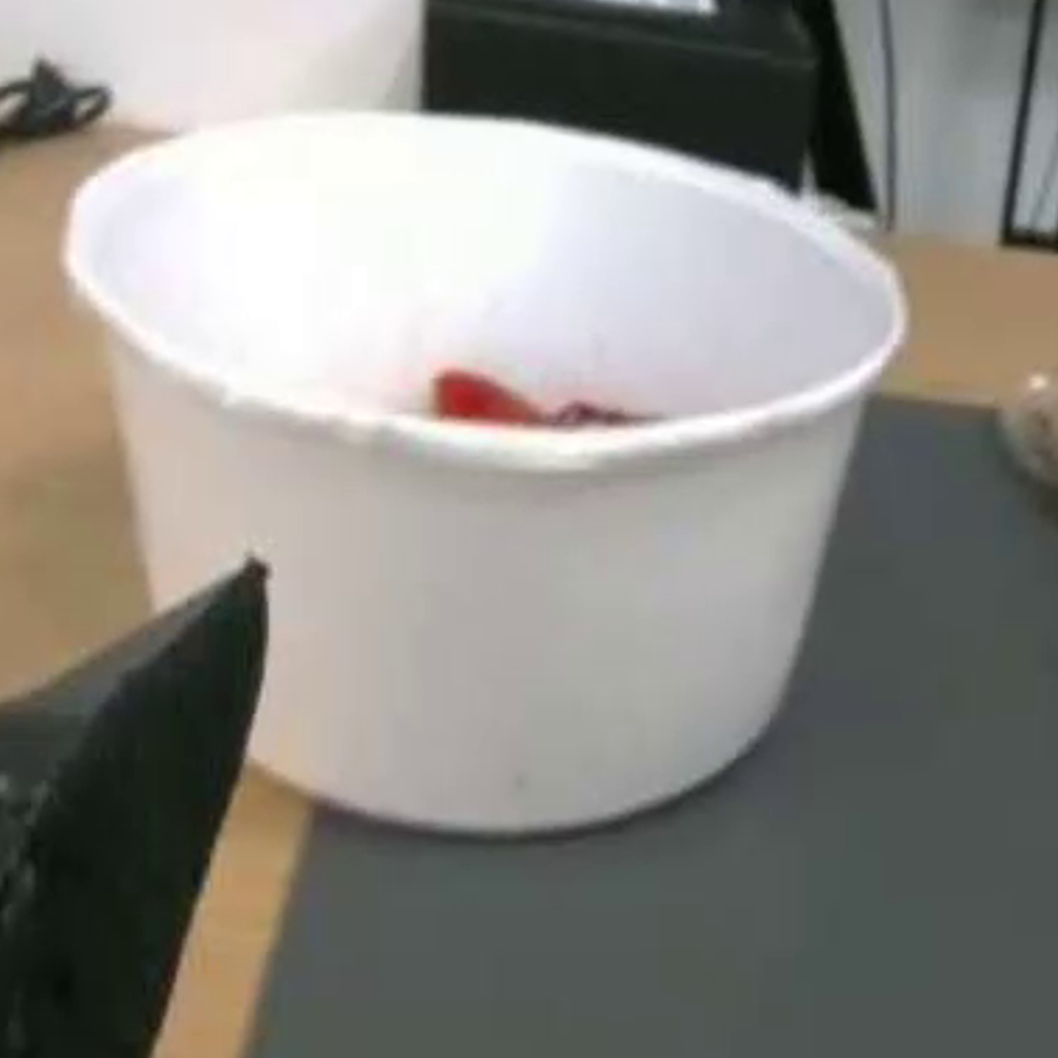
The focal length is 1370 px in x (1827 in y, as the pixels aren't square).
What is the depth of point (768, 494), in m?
0.338
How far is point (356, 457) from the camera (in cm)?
29.6
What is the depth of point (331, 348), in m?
0.470
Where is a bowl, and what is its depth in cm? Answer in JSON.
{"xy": [485, 449], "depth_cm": 28.9}
